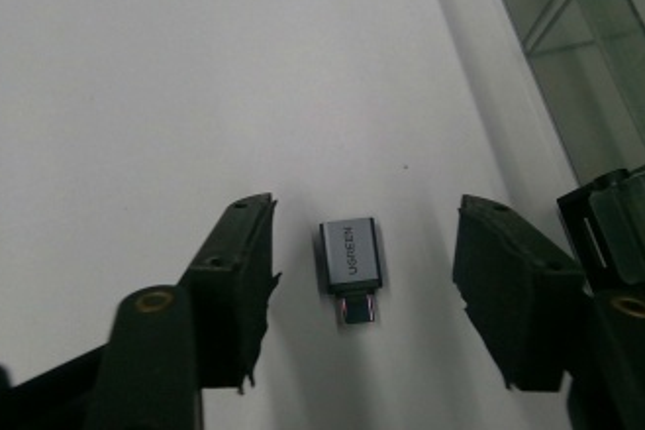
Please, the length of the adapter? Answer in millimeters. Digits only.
26
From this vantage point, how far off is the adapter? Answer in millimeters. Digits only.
110
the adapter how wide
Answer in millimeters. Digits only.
13
